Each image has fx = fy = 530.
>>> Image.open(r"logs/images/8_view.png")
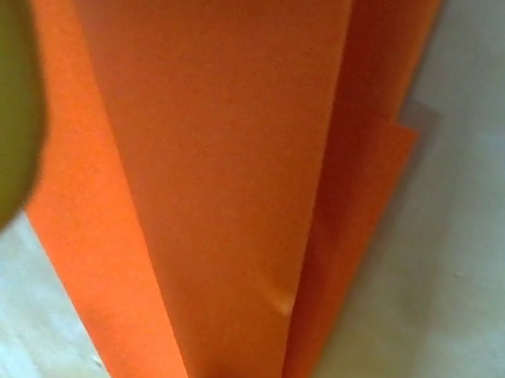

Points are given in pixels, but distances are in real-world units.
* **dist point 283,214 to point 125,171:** 2.7 centimetres
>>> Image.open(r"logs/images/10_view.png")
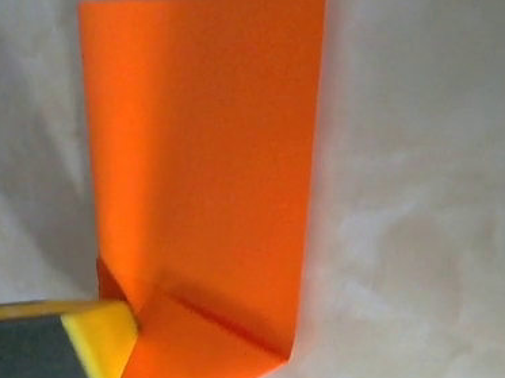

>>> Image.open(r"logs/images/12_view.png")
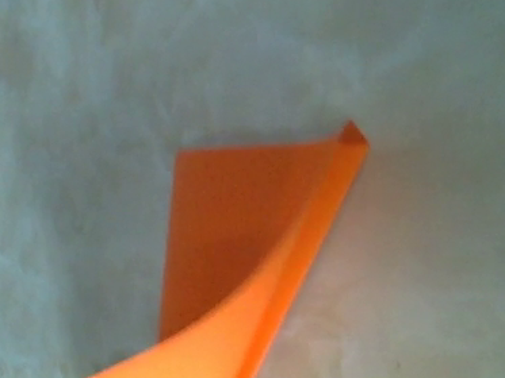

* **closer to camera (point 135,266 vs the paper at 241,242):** The paper at 241,242
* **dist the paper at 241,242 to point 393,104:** 6.6 centimetres
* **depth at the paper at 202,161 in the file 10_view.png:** 16.7 centimetres
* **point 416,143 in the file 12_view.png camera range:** 13.6 centimetres
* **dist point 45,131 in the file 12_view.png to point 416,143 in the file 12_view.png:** 22.6 centimetres
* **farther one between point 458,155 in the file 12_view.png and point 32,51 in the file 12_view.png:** Point 32,51 in the file 12_view.png
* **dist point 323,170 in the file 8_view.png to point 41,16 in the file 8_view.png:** 4.8 centimetres
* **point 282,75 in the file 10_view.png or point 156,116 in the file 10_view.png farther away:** Point 156,116 in the file 10_view.png
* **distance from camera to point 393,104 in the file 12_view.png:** 14.2 centimetres
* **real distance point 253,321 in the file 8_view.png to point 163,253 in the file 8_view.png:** 1.7 centimetres
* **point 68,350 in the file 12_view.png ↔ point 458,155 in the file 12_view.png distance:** 21.8 centimetres
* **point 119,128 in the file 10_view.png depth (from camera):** 18.7 centimetres
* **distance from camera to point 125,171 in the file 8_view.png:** 7.9 centimetres
